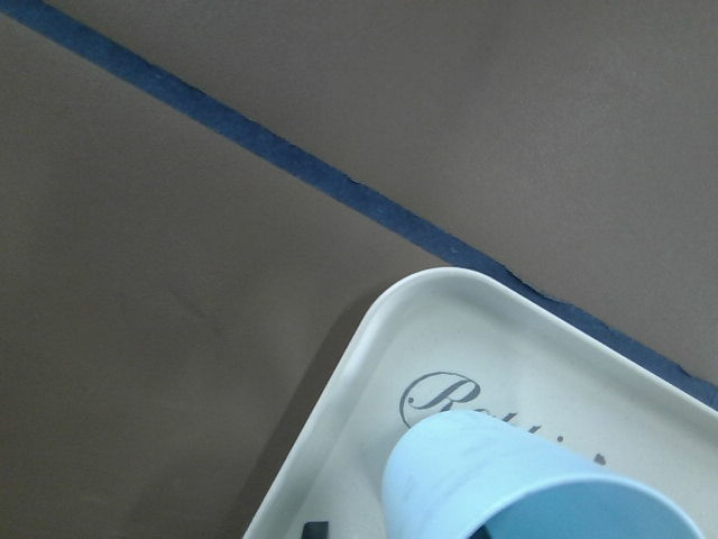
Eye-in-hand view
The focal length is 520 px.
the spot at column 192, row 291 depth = 7.9 inches
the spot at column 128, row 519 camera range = 7.8 inches
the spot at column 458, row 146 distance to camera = 8.4 inches
